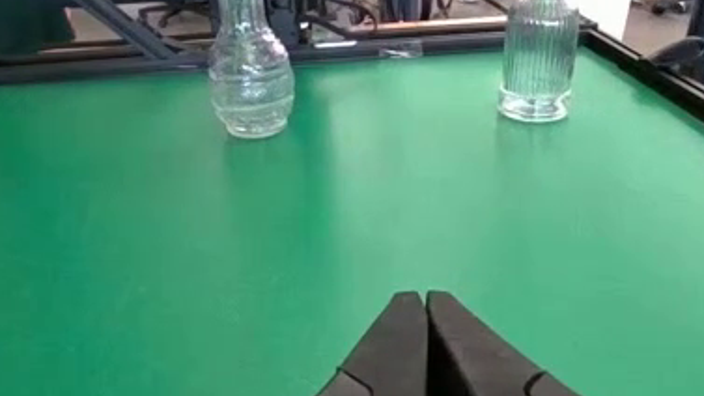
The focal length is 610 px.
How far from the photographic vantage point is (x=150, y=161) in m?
0.502

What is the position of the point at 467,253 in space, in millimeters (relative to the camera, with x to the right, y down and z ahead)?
(71, 34, 366)

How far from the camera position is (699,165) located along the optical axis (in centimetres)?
45.2

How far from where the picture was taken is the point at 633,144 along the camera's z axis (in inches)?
19.20

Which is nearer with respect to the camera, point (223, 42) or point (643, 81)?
point (223, 42)

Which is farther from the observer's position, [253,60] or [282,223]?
[253,60]

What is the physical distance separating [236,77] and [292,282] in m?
0.228

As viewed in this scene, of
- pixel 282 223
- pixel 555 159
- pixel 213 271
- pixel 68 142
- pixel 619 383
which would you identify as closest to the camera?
pixel 619 383

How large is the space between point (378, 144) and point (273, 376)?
0.883 feet

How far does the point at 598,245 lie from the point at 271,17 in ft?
1.551

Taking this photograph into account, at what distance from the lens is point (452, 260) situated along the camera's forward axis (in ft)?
1.177

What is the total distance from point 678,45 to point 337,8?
40.4cm

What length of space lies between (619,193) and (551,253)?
0.095 m

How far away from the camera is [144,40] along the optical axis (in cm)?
69.0

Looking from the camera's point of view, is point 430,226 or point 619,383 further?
point 430,226

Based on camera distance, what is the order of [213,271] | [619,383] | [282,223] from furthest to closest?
[282,223], [213,271], [619,383]

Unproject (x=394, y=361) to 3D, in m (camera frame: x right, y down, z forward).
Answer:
(0.005, 0.021, 0.076)

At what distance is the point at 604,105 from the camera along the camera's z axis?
1.851 ft

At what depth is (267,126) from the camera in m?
0.531

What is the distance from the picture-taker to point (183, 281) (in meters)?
0.355

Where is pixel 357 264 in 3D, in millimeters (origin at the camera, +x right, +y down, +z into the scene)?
(4, 40, 362)

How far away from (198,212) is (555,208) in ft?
0.805

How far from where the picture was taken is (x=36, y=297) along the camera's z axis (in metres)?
0.348
